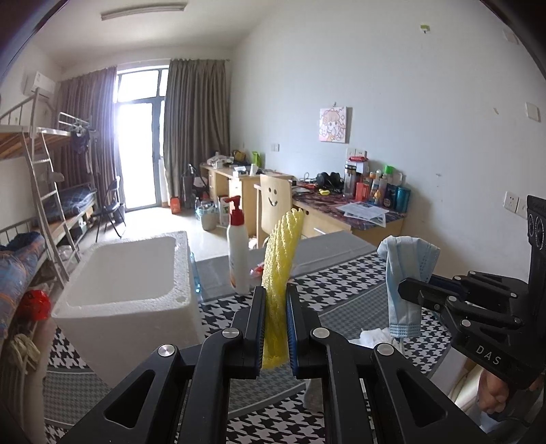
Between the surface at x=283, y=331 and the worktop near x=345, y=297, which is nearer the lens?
the surface at x=283, y=331
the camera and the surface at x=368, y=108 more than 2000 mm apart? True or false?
false
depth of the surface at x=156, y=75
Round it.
241 cm
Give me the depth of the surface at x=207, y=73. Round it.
273 cm
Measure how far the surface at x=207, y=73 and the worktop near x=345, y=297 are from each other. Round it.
403 cm
